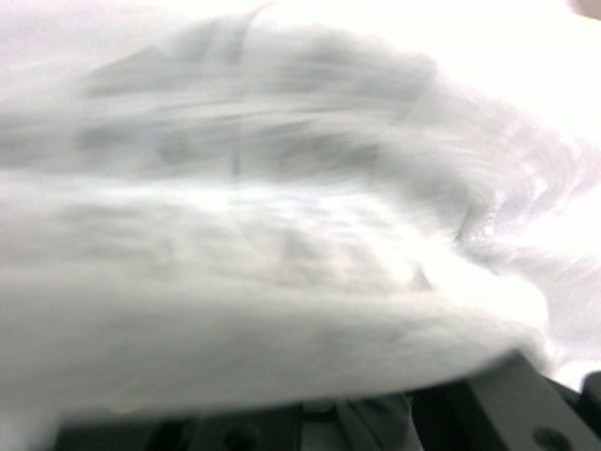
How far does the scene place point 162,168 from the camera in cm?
10.1

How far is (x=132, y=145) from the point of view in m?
0.101

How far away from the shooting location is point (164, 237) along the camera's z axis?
87 mm

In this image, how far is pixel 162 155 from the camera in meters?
0.101
